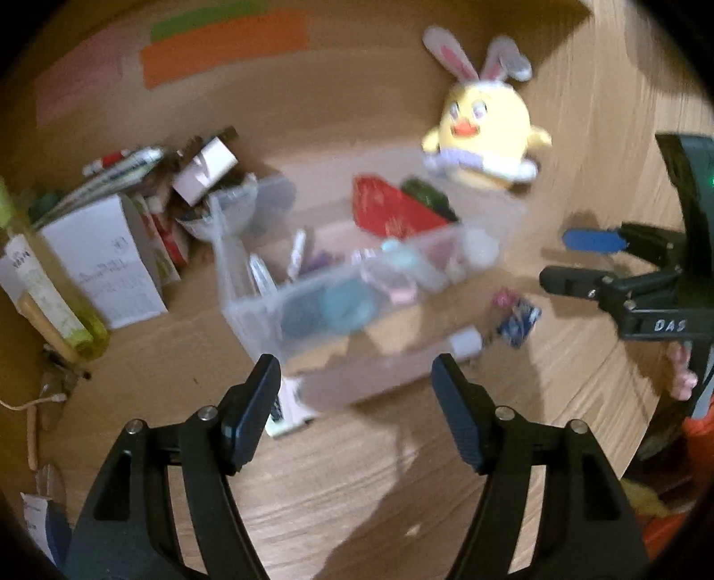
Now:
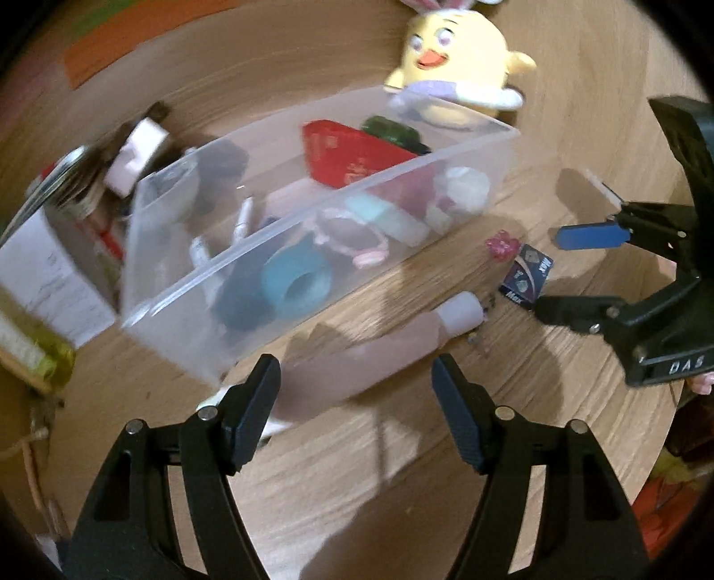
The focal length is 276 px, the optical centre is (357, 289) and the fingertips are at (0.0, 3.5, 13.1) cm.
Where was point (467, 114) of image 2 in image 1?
[488, 184]
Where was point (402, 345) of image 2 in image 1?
[423, 360]
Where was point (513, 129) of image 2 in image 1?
[522, 206]
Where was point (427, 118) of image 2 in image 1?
[455, 180]
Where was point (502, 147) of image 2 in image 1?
[511, 220]
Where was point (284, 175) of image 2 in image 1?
[331, 214]
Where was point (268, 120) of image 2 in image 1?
[322, 163]
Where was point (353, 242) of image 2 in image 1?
[389, 282]
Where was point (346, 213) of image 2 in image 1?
[386, 260]
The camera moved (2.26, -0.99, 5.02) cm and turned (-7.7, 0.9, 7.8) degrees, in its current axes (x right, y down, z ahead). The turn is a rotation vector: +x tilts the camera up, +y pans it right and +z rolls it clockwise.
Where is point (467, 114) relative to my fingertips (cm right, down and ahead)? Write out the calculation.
In image 1: (488, 184)
Lens distortion: too large to triangulate
Depth ≈ 17.7 cm
Right of the camera ≈ 8.9 cm
Down from the camera ≈ -14.1 cm
From the fingertips = (right, down, depth) − fingertips = (8.9, -14.1, 17.7) − (0.0, 3.5, 13.1) = (8.9, -17.6, 4.6) cm
Is that point where the fingertips would close? no
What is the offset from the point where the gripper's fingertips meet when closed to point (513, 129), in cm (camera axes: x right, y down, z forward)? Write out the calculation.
In image 1: (522, 206)
Lens distortion: too large to triangulate
Depth ≈ 15.1 cm
Right of the camera ≈ 11.3 cm
Down from the camera ≈ -11.6 cm
From the fingertips = (right, down, depth) − fingertips = (11.3, -11.6, 15.1) − (0.0, 3.5, 13.1) = (11.3, -15.1, 2.0) cm
Is that point where the fingertips would close? no
